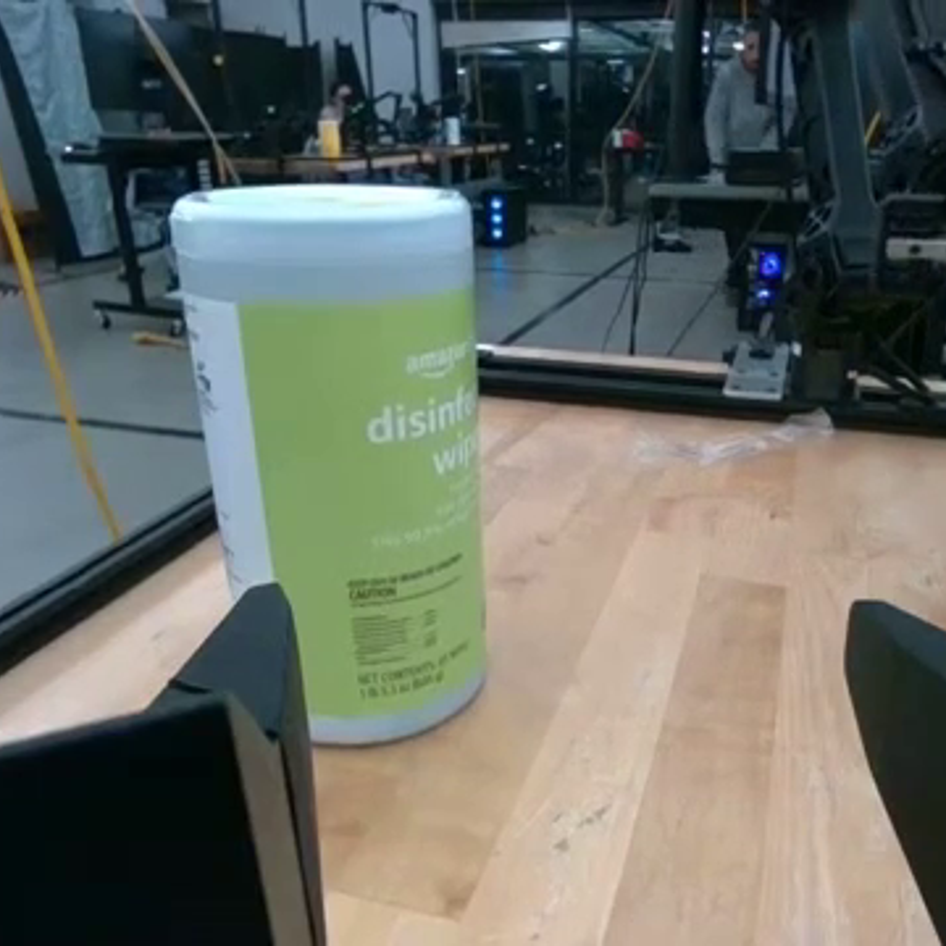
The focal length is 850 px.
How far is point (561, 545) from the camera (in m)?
0.540
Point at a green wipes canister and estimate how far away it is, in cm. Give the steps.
Pixel: (332, 474)
Endpoints: (211, 470), (476, 457)
Span in pixels = sqrt((476 - 211)^2 + (470 - 457)^2) = 265 px
True span: about 10.1 cm
Distance from the camera = focal length * true span / span in pixels = 850 * 10.1 / 265 = 32.4 cm
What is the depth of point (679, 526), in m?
0.567
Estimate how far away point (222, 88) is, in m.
4.635
